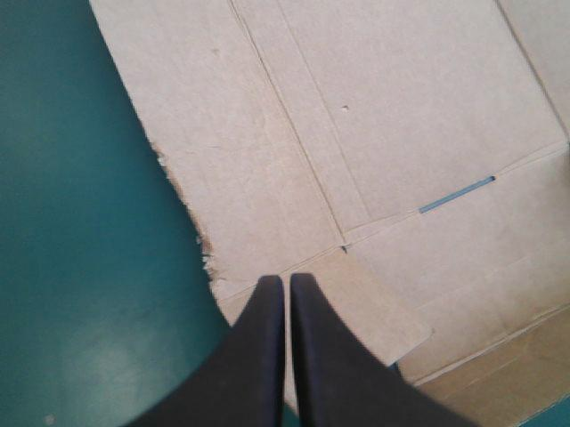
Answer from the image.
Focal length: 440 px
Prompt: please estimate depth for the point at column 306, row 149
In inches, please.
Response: 12.6 inches

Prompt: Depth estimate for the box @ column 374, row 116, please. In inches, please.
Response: 12.7 inches

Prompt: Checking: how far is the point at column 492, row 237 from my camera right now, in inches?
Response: 12.4 inches

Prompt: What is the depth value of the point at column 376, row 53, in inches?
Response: 13.0 inches

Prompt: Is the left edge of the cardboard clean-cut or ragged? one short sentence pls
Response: Its left edge is ragged in places.

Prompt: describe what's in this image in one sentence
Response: A wrist-camera view looking down at a piece of brown cardboard with creases and a slot, lying on a dark teal surface, with the dark gripper fingers at the bottom edge.

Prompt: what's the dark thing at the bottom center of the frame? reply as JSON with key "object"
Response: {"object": "gripper fingers"}

